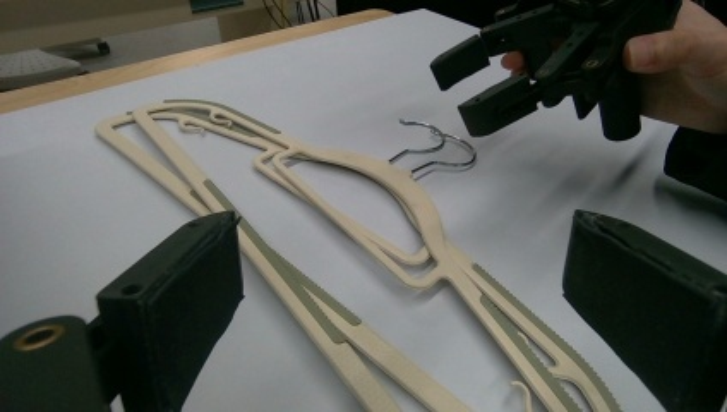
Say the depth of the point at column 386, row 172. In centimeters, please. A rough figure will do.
about 28 cm

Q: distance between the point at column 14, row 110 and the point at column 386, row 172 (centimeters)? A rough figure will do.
about 36 cm

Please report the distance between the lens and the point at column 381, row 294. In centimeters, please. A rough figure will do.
about 21 cm

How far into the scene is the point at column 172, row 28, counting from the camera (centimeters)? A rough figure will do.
about 205 cm

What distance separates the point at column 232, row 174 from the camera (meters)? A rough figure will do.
about 0.28 m

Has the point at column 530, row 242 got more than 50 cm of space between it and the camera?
no

